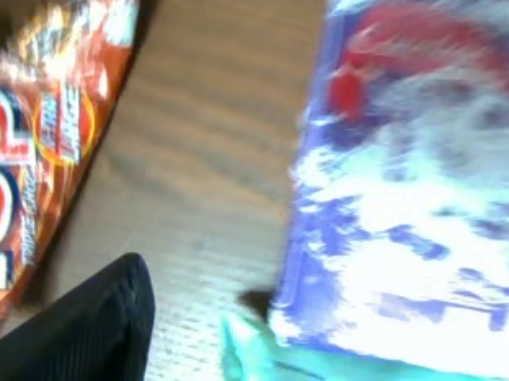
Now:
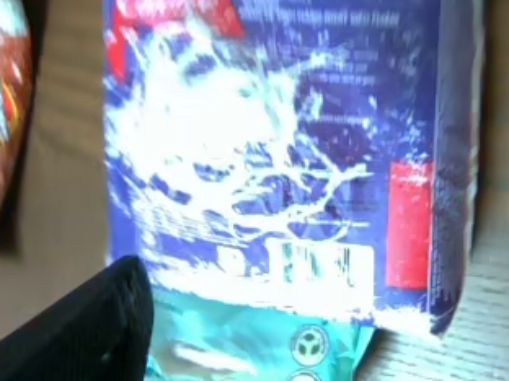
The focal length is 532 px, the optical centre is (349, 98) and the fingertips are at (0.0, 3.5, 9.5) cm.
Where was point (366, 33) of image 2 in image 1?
out of view
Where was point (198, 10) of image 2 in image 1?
[469, 60]
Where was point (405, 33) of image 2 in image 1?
out of view
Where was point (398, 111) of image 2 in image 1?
out of view
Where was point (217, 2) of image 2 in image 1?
[492, 56]
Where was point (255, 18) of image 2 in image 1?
out of view
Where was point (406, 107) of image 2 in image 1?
out of view
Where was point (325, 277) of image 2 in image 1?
out of view
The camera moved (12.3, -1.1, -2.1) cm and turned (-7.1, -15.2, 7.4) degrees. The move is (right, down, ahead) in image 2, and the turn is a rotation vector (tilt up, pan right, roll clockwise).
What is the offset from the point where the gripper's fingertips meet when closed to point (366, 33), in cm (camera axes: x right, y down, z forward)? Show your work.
Same point in image 1: out of view, so can't triangulate
Estimated depth ≈ 15.6 cm
Right of the camera = (x − centre x) × depth / focal length = (366 − 349) × 15.6 / 532 = 0.5 cm
Down from the camera = (y − centre y) × depth / focal length = (33 − 98) × 15.6 / 532 = -1.9 cm
From the fingertips = (right, down, depth) − fingertips = (0.5, -1.9, 15.6) − (0.0, 3.5, 9.5) = (0.5, -5.4, 6.1) cm
If I closed now, would that point be between the fingertips? no
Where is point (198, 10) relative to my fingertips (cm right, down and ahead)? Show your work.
Same point in image 1: (469, 60)
Lens distortion: small
With the camera's turn undone = (469, 60) rotated by (7.1, 15.2, -7.4) degrees = (623, -42)
Shift in x = 623 − 198 = 425 px
Pixels from centre = 623 − 349 = 274 px
Depth = (focal length × move right − pixels from centre × move ahead) / shift = (532 × 12.3 − 274 × (-2.1)) / 425 = (6543.6 − (-575.4)) / 425 = 7119 / 425 = 16.8 cm
Right of the camera = (x − centre x) × depth / focal length = (198 − 349) × 16.8 / 532 = -4.8 cm
Down from the camera = (y − centre y) × depth / focal length = (10 − 98) × 16.8 / 532 = -2.8 cm
From the fingertips = (right, down, depth) − fingertips = (-4.8, -2.8, 16.8) − (0.0, 3.5, 9.5) = (-4.8, -6.3, 7.3) cm
If I closed now, would that point be between the fingertips? no
